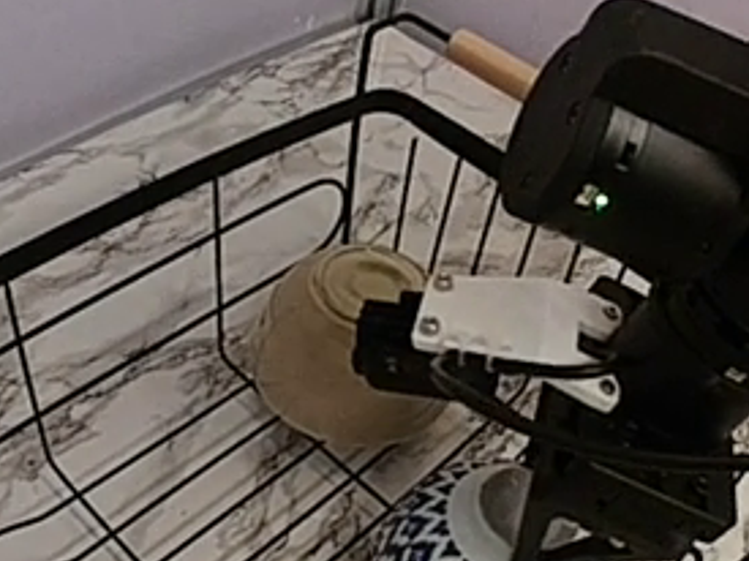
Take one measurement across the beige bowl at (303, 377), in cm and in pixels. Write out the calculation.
Actual size ≈ 10.5 cm
Edge pixels: (330, 248), (355, 448)
Apparent size = √((355 − 330)² + (448 − 248)²) = 202 px
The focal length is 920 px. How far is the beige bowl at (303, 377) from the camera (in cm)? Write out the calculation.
Distance from the camera = focal length × actual size ÷ apparent size = 920 × 10.5 ÷ 202 = 47.8 cm
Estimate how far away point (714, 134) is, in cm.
23.4
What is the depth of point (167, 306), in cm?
55.0
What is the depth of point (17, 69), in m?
0.59
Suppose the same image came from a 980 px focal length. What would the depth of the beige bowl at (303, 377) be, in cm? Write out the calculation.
Distance from the camera = focal length × actual size ÷ apparent size = 980 × 10.5 ÷ 202 = 50.9 cm
